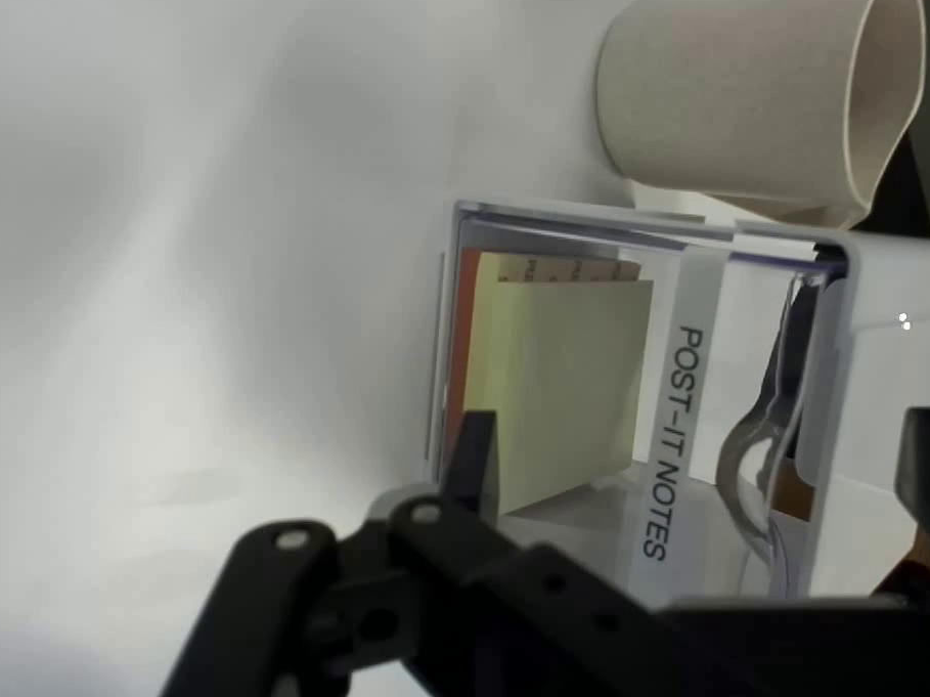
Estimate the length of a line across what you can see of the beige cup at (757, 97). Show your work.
True size ≈ 12.3 cm
Edge pixels: (596, 97), (920, 97)
Size in the image = 920 - 596 = 324 px
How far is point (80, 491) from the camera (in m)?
0.180
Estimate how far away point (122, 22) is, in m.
0.166
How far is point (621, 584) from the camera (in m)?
0.217
